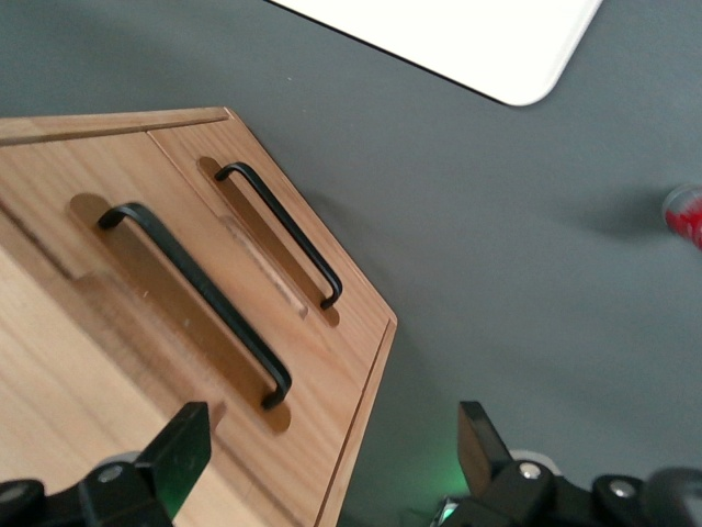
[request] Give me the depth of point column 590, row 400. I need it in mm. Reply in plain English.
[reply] Roughly 550 mm from the viewpoint.
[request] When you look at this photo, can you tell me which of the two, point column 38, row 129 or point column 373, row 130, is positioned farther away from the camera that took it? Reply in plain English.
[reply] Point column 373, row 130 is farther.
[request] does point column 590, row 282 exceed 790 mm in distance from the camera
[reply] no
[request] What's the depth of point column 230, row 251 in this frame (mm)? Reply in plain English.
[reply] 367 mm from the camera.
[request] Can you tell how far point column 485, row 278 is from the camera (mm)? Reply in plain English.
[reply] 519 mm from the camera.
